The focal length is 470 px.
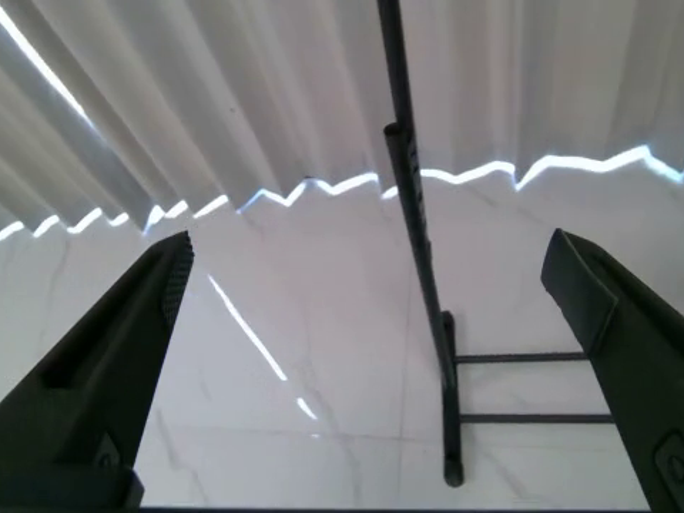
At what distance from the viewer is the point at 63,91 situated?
4.239 feet

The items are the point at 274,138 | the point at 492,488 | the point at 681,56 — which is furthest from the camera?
the point at 274,138

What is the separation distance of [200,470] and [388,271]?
69.1 cm

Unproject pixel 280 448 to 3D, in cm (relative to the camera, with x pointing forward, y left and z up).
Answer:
(106.1, 14.3, -44.2)

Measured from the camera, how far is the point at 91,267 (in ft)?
5.16

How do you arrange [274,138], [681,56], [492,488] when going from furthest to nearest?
[274,138], [681,56], [492,488]

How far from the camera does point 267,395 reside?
1148 millimetres

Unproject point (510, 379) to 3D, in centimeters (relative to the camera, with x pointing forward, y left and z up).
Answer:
(104.7, -37.9, -27.8)

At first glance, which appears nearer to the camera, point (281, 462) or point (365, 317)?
point (281, 462)

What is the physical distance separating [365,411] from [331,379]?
117 mm

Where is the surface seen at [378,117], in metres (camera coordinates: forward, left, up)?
(1.297, -0.101, 0.387)

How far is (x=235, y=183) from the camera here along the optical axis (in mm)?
1513

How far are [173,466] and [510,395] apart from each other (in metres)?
0.80

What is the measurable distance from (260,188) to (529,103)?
852 mm

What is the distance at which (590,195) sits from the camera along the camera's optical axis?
1296mm

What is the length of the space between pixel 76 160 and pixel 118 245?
12.52 inches

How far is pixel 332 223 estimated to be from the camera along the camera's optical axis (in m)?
1.44

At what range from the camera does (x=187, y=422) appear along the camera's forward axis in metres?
1.15

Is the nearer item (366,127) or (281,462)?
(281,462)

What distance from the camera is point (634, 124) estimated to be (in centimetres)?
123.9

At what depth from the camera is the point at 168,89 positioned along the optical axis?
1250 millimetres

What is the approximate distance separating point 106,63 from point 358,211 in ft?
2.64

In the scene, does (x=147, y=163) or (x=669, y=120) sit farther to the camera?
(x=147, y=163)
